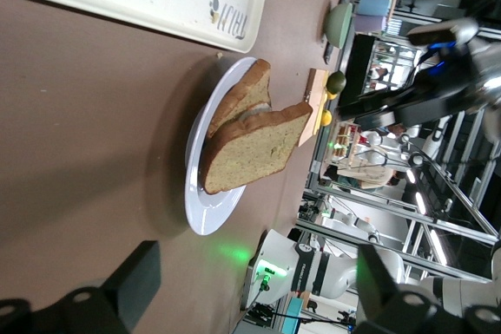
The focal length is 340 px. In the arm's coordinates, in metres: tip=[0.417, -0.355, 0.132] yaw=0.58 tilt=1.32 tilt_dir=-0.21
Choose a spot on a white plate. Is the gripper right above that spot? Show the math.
White plate: pixel (207, 209)
Where the gripper would land: (35, 184)
Offset right in the picture ≈ 0.105 m
Offset up in the picture ≈ -0.194 m
Picture right, in the arm's axes = (cos(yaw), sin(yaw)) = (cos(0.58), sin(0.58)) = (0.836, 0.548)
Picture up, in the arm's axes = (-sin(yaw), cos(yaw)) = (-0.548, 0.836)
Move = offset right × picture right + offset up × picture up = 0.105 × (0.836, 0.548) + (-0.194) × (-0.548, 0.836) = (0.194, -0.105) m
New position = tip + move = (0.417, -0.355) + (0.194, -0.105) = (0.611, -0.460) m
Distance to move = √(0.194² + (-0.105)²) = 0.221 m
Lined up (within 0.02 m)? 0.221 ≥ 0.02, so no
